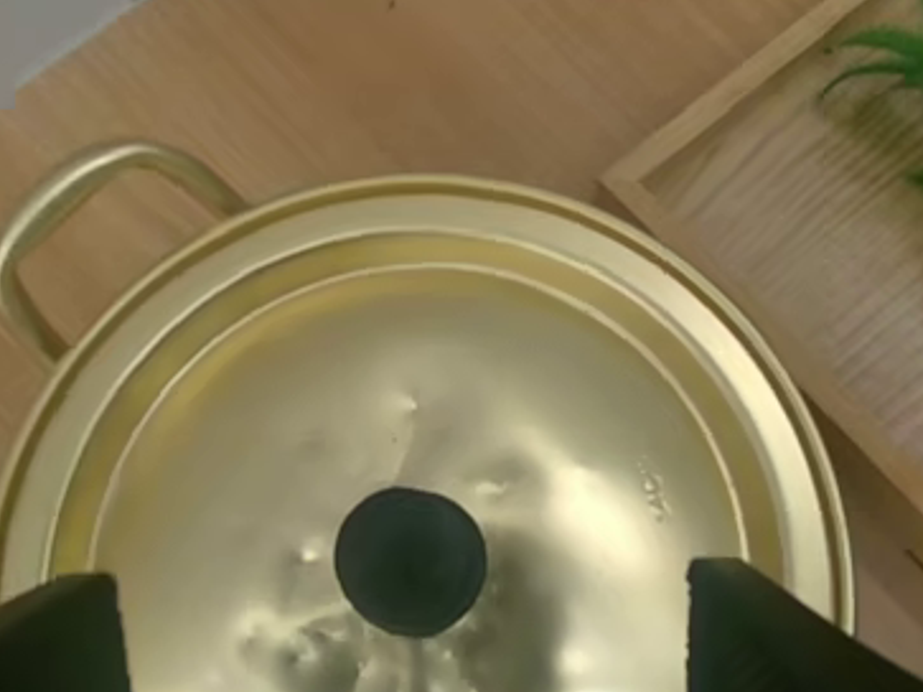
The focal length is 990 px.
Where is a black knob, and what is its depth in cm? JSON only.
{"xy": [410, 553], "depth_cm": 16.5}
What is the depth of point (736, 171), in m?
0.287
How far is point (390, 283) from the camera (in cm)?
21.0
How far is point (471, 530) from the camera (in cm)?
18.1
